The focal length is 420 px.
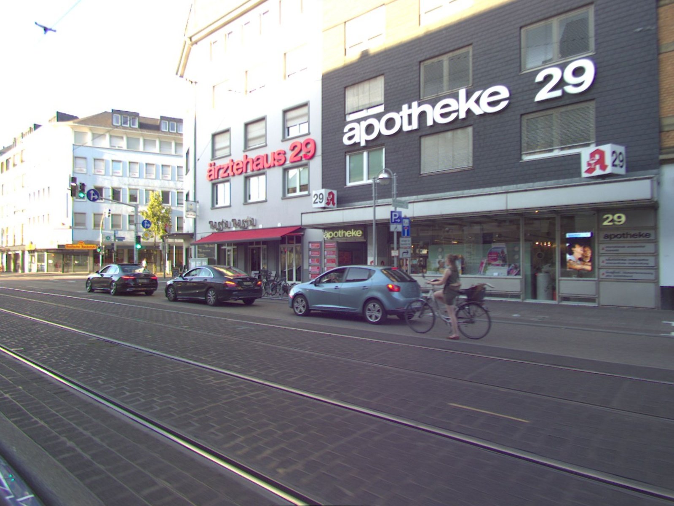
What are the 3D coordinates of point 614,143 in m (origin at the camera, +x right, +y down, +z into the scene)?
(8.57, -3.28, 13.25)

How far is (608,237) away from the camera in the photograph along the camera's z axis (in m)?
13.3

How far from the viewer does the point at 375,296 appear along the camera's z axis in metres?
10.2

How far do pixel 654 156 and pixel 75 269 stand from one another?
5849cm

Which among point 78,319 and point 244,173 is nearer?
point 78,319

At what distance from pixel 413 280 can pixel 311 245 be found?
11181mm

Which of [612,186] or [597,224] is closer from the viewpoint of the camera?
[612,186]

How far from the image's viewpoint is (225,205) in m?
26.3

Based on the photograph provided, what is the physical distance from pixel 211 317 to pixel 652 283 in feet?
41.6

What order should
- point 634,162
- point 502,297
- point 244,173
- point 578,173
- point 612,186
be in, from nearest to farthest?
1. point 612,186
2. point 634,162
3. point 578,173
4. point 502,297
5. point 244,173

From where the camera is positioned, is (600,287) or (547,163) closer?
(600,287)

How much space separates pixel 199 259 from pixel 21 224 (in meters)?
41.6

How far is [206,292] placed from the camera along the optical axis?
14512 mm

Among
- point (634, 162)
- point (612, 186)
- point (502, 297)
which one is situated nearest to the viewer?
point (612, 186)

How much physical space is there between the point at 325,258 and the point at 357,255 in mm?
1814

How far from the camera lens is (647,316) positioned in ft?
38.0

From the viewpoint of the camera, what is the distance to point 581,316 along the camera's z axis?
1171 cm

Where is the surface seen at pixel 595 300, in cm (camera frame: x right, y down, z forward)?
(853, 153, 1414)

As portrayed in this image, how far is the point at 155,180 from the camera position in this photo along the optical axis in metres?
50.3

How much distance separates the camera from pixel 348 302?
34.6ft

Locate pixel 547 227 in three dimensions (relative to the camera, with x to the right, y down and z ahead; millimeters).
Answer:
(9931, -1181, 20152)

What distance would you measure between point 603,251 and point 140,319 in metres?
13.7

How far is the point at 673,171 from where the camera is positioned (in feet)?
40.7
